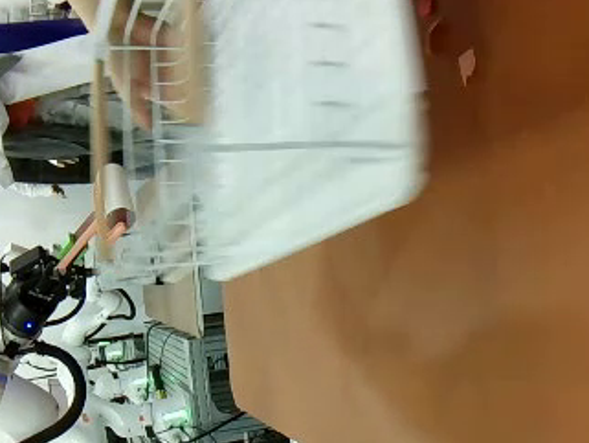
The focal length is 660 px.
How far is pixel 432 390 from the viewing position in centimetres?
59.8

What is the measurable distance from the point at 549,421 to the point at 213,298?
173.9 centimetres

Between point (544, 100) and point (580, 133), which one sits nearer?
point (580, 133)

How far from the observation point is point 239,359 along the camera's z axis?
117.6cm

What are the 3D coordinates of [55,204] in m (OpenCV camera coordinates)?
(-1.266, -0.111, 3.389)

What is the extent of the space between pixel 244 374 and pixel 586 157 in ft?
2.78

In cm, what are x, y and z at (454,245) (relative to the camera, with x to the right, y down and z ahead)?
(13.7, 1.9, 56.1)

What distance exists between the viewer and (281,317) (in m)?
0.96

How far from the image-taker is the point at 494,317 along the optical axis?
511mm

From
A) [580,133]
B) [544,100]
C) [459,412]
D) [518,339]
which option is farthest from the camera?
[459,412]

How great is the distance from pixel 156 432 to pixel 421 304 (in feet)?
6.70

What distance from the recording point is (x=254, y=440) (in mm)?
2429

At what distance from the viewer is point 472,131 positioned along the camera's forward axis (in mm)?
531

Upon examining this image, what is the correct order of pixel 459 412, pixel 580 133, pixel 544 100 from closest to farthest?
pixel 580 133 → pixel 544 100 → pixel 459 412

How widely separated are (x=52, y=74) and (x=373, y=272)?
1274mm

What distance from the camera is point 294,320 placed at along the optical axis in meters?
0.91

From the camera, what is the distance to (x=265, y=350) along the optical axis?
1.04 metres

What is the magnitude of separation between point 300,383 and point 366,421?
191 mm

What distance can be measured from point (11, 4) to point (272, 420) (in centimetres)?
326.6

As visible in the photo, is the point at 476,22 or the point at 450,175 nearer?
the point at 476,22

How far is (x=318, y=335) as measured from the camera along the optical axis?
841 millimetres

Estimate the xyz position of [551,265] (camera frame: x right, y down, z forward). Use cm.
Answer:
(18.3, 2.8, 45.0)

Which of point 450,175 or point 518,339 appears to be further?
point 450,175
